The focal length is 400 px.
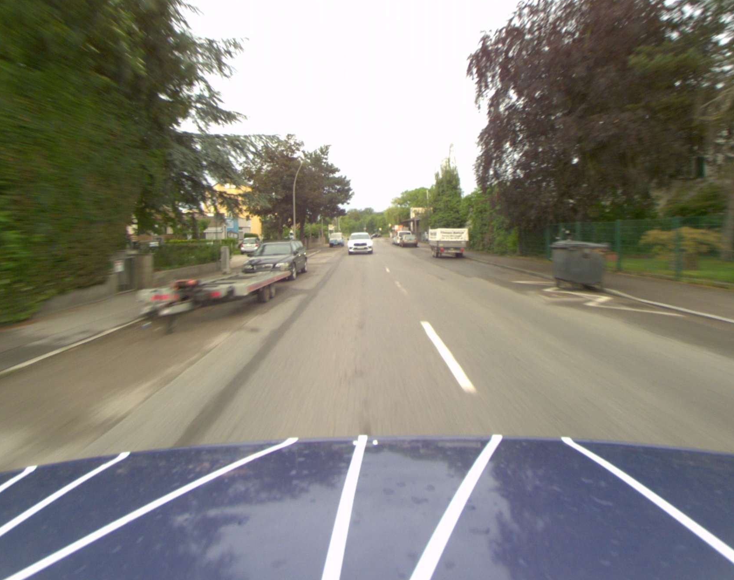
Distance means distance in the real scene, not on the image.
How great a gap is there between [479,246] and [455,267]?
1117 cm

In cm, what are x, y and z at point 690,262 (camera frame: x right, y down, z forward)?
(954, -86, 1174)

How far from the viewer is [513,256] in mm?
22115

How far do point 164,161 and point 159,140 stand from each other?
2331 mm

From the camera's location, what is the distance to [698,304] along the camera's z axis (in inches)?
338

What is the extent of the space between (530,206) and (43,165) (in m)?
17.3

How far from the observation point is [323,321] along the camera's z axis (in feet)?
25.5

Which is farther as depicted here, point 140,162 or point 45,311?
point 140,162

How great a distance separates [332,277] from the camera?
1541cm

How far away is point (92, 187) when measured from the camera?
8435 millimetres

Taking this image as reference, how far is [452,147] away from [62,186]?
38960 mm

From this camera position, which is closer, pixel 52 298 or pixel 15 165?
pixel 15 165

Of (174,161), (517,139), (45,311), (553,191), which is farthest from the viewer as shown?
(517,139)

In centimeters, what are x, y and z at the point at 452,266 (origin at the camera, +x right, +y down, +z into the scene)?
(412, -119, 1920)

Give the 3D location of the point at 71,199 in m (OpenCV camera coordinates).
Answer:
(-6.05, -1.87, 7.93)

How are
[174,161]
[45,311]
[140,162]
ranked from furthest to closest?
[174,161], [140,162], [45,311]

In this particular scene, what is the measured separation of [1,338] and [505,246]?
22118 mm

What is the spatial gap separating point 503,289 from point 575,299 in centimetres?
215

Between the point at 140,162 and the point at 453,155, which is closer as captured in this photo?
the point at 140,162

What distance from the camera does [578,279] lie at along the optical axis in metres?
10.2

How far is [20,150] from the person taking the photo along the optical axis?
261 inches

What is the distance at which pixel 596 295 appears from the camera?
10.6 meters

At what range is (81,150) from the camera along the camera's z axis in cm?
787
